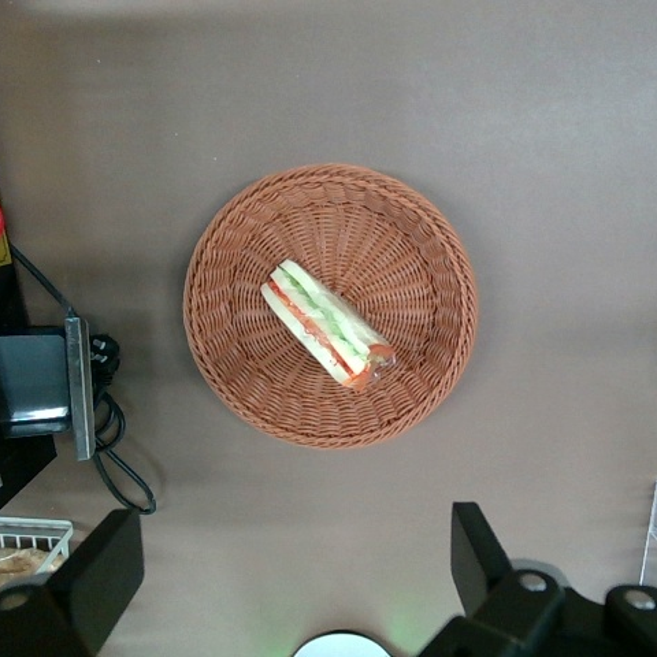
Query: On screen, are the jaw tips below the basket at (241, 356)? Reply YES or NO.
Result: YES.
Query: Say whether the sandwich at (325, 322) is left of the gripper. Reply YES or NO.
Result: YES
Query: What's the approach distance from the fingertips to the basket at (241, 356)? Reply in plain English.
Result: Something like 0.415 m.
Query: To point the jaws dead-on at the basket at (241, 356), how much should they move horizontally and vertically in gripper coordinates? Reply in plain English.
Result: Go 0.123 m left and 0.040 m down.
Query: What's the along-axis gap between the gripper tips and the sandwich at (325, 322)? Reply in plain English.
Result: About 0.334 m along the axis.
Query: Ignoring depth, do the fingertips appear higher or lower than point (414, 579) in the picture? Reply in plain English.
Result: In the picture, the fingertips appear higher than point (414, 579).
